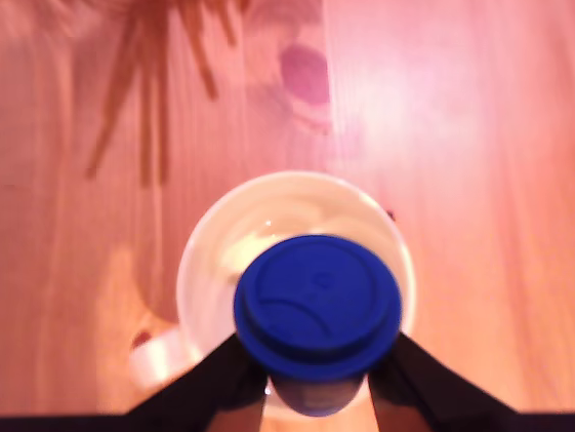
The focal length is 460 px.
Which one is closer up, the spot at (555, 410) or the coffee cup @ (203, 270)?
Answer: coffee cup @ (203, 270)
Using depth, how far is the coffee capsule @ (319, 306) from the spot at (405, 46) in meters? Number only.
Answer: 0.215
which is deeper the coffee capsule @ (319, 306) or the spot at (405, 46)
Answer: spot at (405, 46)
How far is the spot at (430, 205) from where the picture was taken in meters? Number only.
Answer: 0.246
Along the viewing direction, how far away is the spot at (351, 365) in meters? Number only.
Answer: 0.087
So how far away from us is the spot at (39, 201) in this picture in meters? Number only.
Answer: 0.244
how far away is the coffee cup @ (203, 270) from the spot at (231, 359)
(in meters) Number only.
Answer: 0.074
